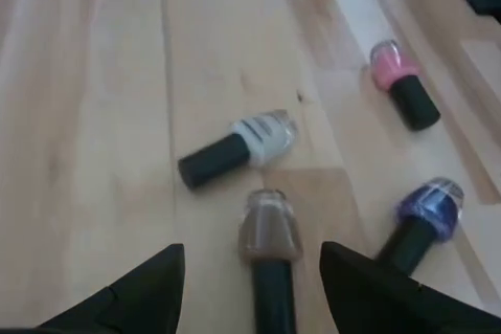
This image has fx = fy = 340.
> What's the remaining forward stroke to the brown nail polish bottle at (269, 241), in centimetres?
Around 3.3 centimetres.
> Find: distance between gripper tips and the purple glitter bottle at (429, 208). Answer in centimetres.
Around 10.0 centimetres.
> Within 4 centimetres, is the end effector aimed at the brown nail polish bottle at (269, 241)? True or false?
True.
